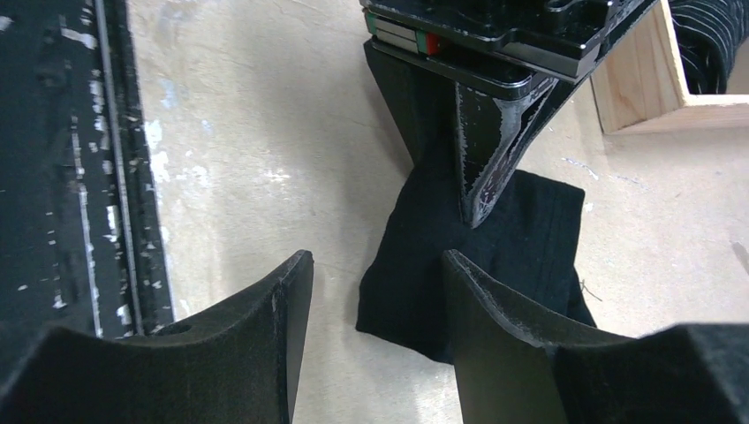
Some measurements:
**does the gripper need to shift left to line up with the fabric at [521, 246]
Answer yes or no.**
No

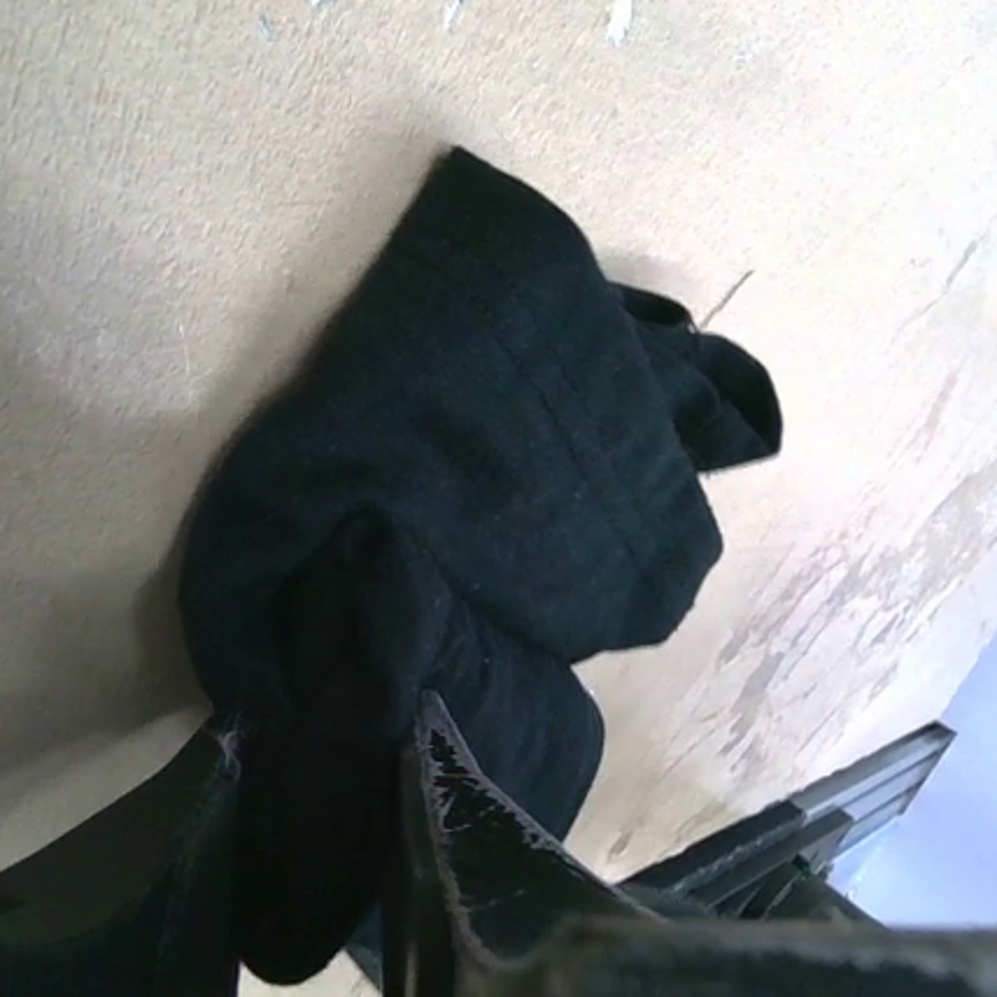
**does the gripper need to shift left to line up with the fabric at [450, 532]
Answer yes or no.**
No

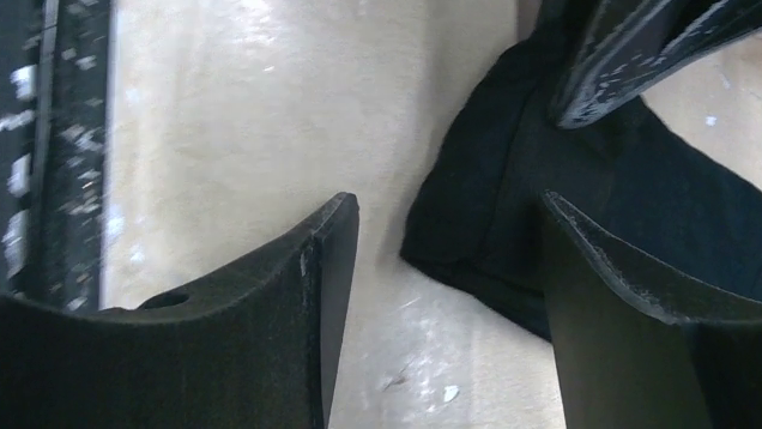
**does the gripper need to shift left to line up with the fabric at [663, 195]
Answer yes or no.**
No

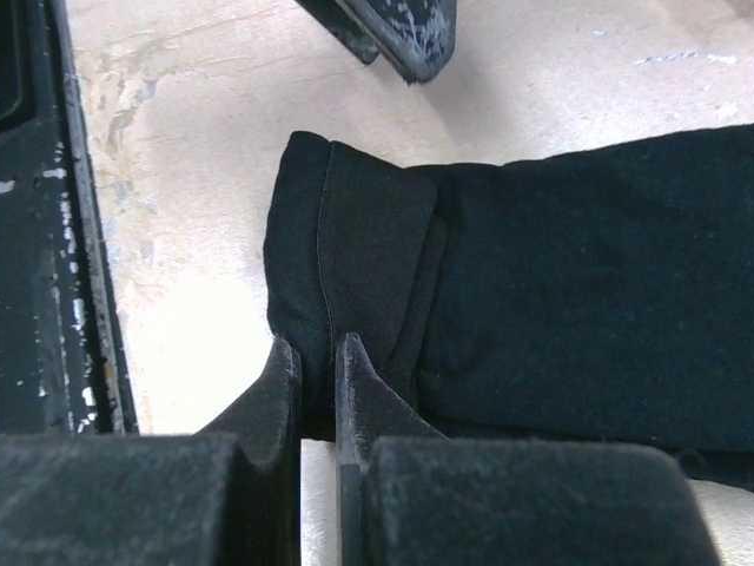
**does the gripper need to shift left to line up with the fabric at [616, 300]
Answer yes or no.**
No

